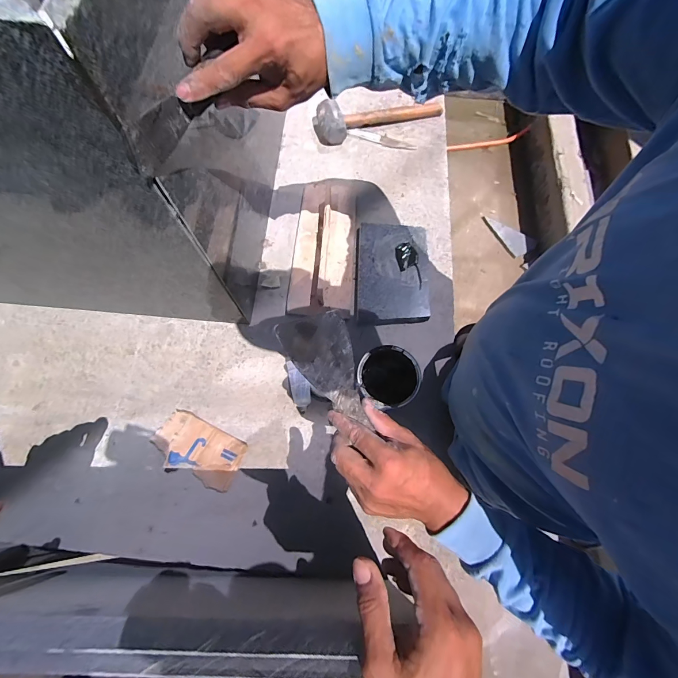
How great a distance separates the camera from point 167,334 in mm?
666

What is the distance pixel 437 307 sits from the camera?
0.696 meters

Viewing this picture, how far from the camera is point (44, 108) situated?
248 millimetres

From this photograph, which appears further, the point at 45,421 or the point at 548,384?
the point at 45,421

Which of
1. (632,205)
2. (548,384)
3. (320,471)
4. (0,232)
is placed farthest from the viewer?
(0,232)

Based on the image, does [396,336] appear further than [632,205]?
Yes

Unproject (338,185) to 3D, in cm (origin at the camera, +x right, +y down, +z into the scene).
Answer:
(-0.1, -37.5, 79.7)

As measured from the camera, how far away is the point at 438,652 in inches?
9.53

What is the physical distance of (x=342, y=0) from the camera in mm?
279

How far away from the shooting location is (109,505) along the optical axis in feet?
1.860

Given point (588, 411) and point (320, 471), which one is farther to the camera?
point (320, 471)

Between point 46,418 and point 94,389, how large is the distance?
9.7 cm

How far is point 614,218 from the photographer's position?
21.7 centimetres

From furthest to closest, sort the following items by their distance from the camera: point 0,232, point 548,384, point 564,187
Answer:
point 564,187 → point 0,232 → point 548,384

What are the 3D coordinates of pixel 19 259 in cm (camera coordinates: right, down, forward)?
(-69.7, -17.3, 71.4)

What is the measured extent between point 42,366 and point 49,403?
77mm

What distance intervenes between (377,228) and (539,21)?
474mm

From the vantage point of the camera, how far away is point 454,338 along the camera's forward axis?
68.4 centimetres

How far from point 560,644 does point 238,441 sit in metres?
0.494

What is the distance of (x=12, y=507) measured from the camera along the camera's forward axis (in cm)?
57.1

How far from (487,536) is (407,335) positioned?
423 mm

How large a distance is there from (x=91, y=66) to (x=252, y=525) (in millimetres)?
608

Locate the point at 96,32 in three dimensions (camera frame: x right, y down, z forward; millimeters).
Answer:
(-168, -212, 227)
